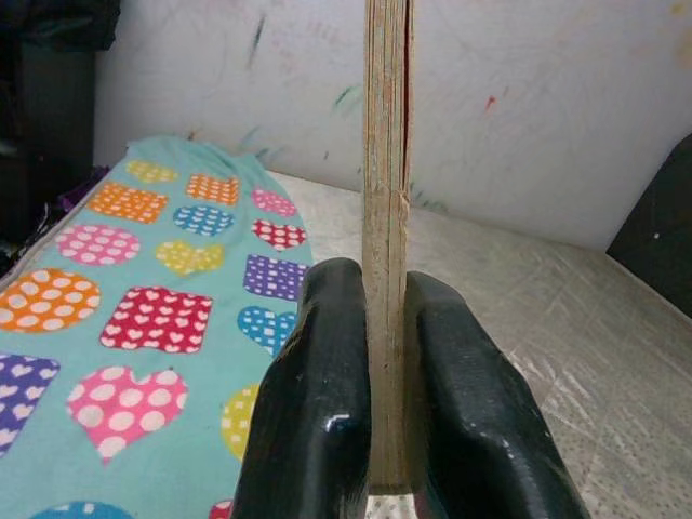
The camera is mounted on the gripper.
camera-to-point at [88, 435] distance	18.6 inches
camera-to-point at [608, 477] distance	26.0 inches
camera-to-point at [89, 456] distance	17.9 inches
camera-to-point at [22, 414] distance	18.5 inches
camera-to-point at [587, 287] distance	53.4 inches
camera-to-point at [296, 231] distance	41.1 inches
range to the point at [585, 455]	27.0 inches
